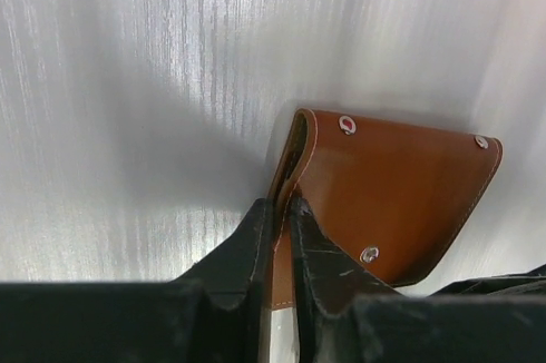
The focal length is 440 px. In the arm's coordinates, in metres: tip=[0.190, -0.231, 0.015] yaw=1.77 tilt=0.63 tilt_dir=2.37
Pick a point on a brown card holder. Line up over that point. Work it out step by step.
Brown card holder: at (390, 188)
Spot straight below the gripper: (274, 201)
Offset right in the picture ~ 0.040 m
Offset up in the picture ~ 0.000 m
Picture right, in the arm's axes = (cos(yaw), sin(yaw)) = (cos(1.77), sin(1.77)) = (-0.198, 0.980)
Picture up, in the arm's axes = (-sin(yaw), cos(yaw)) = (-0.980, -0.198)
Move = offset right * picture right + offset up * picture up = 0.040 * (-0.198, 0.980) + 0.000 * (-0.980, -0.198) = (-0.008, 0.039) m
Goal = tip + move = (0.190, -0.231) + (-0.008, 0.039) = (0.182, -0.192) m
Length of the move = sqrt((-0.008)**2 + 0.039**2) = 0.040 m
Lined up already (within 0.02 m)? 0.040 >= 0.02, so no
